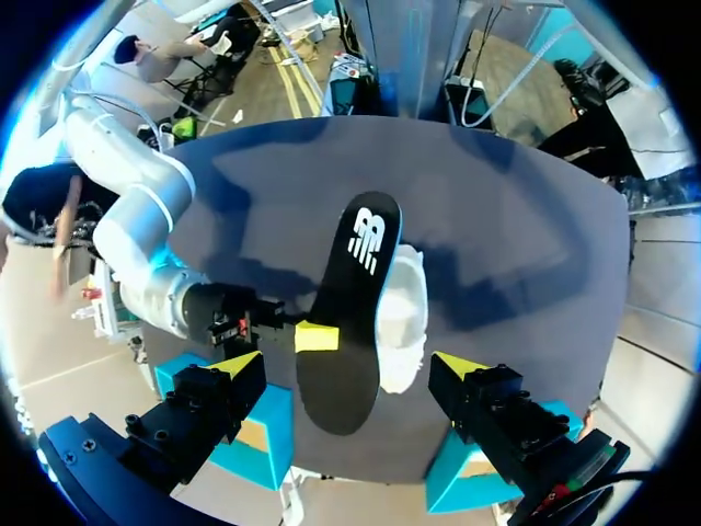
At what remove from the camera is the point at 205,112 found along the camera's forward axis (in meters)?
1.362

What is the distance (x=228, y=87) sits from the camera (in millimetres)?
1300

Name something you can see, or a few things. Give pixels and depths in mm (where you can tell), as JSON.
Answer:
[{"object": "insole", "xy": [345, 318], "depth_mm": 190}, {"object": "shoe", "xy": [404, 318]}]

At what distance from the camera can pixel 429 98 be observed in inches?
25.66

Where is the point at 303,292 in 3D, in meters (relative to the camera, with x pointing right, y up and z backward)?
(-0.092, -0.049, -0.473)

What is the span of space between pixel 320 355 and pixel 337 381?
32 mm

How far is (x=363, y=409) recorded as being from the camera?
0.196m

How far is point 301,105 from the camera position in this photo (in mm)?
1218

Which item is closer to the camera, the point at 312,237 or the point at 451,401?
the point at 451,401

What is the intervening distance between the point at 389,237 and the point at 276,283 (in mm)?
362

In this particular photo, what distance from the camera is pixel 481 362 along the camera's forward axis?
16.41 inches

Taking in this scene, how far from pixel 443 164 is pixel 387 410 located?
549 mm

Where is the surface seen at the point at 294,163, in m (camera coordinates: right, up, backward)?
(-0.119, 0.229, -0.462)

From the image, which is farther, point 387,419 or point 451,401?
point 387,419

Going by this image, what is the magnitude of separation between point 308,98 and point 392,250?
154.3cm

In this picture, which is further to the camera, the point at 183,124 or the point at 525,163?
the point at 183,124

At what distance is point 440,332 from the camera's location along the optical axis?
1.413 ft

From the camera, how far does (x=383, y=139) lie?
0.427 meters
